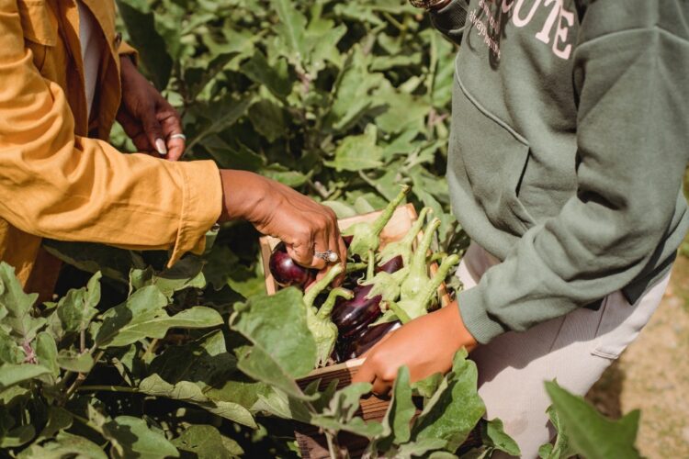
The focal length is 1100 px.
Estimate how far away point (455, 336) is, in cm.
118.7
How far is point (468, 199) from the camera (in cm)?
133.5
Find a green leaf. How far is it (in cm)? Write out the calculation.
Location: (149, 319)
Endpoints: (101, 326), (215, 310)
Apparent span = sqrt((215 - 101)**2 + (326 - 310)**2) = 115 px
Real span ~ 12.4 cm
Distance = focal length * real span / apparent span = 1100 * 12.4 / 115 = 118.6 cm
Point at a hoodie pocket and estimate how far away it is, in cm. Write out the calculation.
Location: (491, 161)
Endpoints: (456, 72), (520, 234)
Apparent span = sqrt((520 - 456)**2 + (234 - 72)**2) = 174 px
Real span ~ 19.8 cm
Distance = focal length * real span / apparent span = 1100 * 19.8 / 174 = 125.2 cm
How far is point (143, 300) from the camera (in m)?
1.203
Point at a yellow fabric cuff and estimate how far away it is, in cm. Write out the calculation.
Location: (197, 206)
Endpoints: (174, 263), (206, 161)
Apparent span = sqrt((206 - 174)**2 + (263 - 161)**2) = 107 px
Real span ~ 12.0 cm
Distance = focal length * real span / apparent span = 1100 * 12.0 / 107 = 123.4 cm
